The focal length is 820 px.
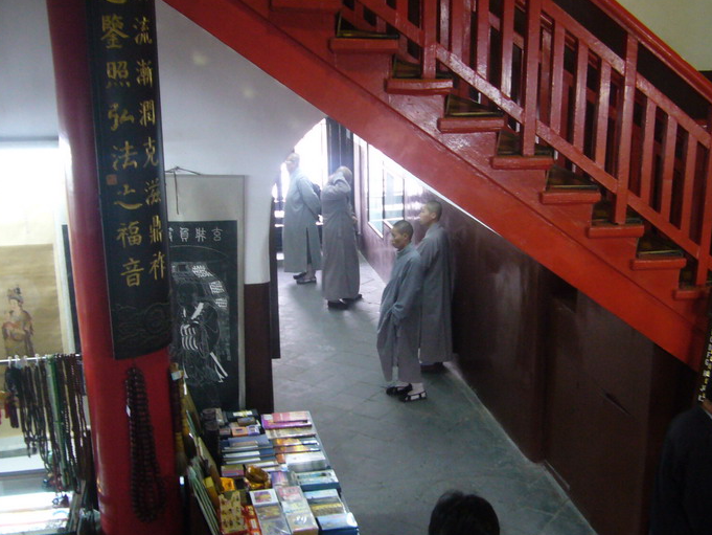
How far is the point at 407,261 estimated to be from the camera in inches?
310

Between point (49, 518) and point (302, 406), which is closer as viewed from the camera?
point (49, 518)

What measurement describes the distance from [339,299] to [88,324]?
7194mm

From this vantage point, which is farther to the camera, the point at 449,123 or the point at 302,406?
the point at 302,406

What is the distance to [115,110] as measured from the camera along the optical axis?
3.45m

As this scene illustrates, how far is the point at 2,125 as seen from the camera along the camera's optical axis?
506 centimetres

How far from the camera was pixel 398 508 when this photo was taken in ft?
19.5

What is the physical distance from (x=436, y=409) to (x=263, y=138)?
11.2 feet

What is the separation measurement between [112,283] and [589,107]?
10.6 ft

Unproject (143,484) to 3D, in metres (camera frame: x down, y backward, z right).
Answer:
(1.05, -3.96, -1.03)

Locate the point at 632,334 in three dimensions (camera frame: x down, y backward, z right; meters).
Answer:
(0.42, -4.99, 1.71)

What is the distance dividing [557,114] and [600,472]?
2.60 metres

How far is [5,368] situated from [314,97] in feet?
6.97

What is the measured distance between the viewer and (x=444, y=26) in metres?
4.19

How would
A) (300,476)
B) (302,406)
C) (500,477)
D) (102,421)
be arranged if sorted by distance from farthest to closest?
(302,406), (500,477), (300,476), (102,421)

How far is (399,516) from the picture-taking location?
5.84 m

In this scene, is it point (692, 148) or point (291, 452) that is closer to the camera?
point (692, 148)

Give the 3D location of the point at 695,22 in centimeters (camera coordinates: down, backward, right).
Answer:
(-163, -544, 227)

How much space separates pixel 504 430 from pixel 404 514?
171cm

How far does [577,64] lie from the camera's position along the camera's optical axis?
4.21 metres

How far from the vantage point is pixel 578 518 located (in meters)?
5.77

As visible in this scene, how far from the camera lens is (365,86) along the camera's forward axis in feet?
13.4

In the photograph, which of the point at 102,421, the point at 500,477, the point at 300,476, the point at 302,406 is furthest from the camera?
the point at 302,406
